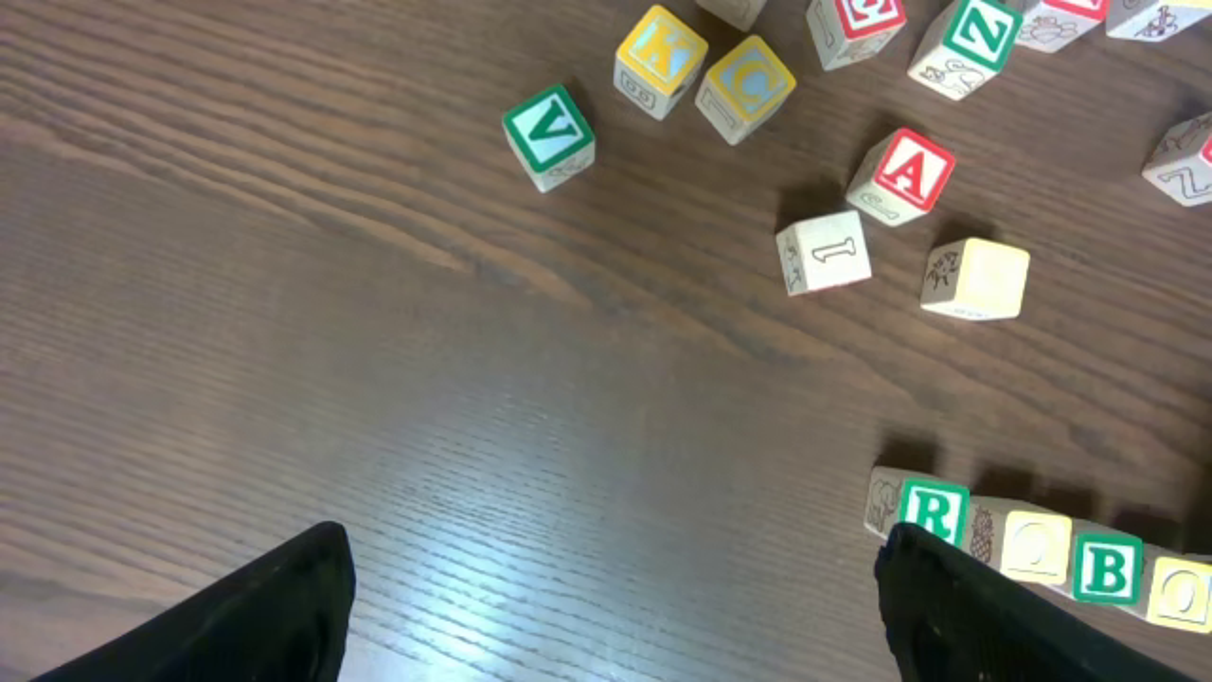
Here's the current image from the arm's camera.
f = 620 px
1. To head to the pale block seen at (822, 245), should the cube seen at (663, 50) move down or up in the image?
Down.
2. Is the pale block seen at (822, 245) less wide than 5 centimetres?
Yes.
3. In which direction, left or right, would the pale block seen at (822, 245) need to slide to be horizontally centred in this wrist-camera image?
Left.
